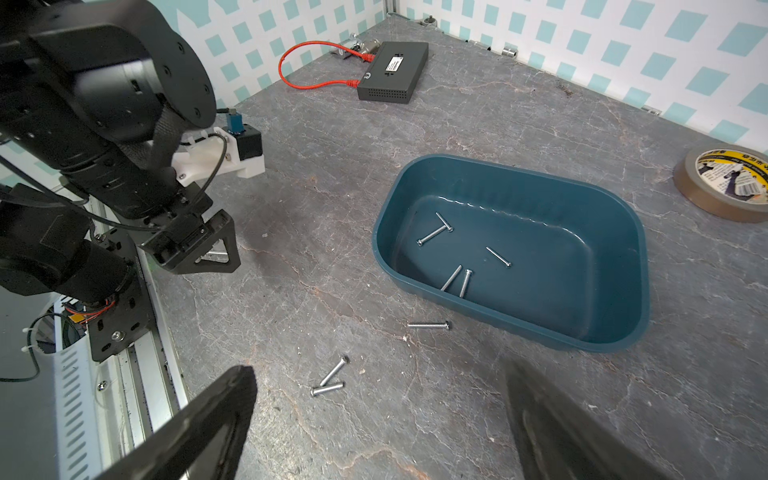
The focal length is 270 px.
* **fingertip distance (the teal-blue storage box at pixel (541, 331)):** 18.3 cm
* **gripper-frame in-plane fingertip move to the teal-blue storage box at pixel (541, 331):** 13.2 cm to the right / 7.8 cm down
